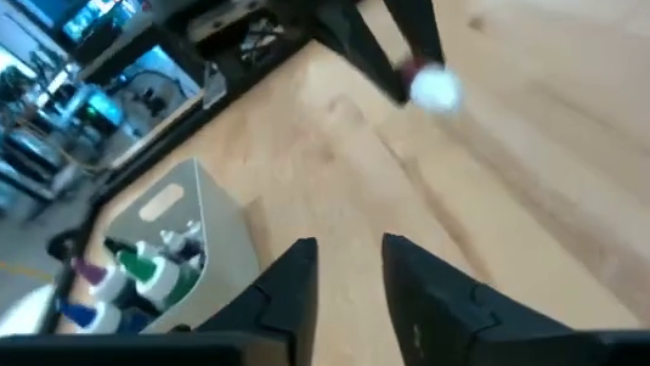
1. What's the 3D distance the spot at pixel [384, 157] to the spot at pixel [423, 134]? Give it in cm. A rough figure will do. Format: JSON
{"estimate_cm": 4}
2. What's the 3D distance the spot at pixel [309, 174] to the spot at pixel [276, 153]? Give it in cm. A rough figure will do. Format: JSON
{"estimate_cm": 8}
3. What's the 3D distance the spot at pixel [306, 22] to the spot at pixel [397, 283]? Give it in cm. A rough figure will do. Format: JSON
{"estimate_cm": 14}
